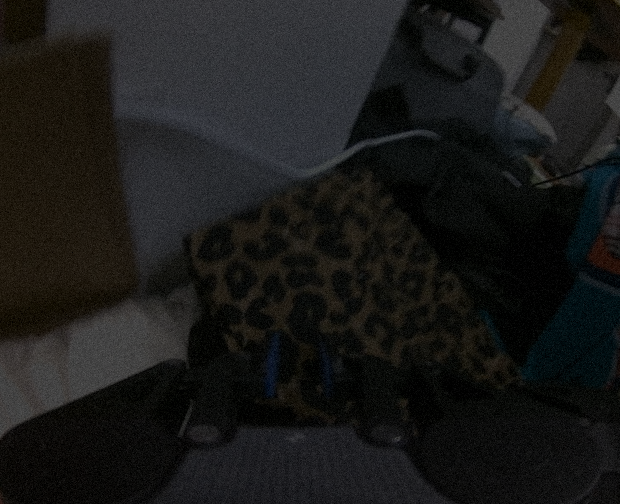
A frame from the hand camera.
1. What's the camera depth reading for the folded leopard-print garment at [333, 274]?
18.0 cm
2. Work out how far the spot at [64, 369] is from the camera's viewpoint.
13.6 cm
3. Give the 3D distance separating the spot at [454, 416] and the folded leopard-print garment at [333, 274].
12.4 cm
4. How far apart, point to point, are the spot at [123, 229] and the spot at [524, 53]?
200.9 cm
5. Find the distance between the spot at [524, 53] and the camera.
116.9 cm
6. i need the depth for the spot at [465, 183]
33.0 cm
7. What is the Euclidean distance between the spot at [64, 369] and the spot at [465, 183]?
41.4 cm
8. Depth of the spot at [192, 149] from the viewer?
17.0 cm
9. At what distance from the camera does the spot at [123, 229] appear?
17.2 cm
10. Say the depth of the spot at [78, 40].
7.2 cm
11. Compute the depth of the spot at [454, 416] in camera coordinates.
6.0 cm
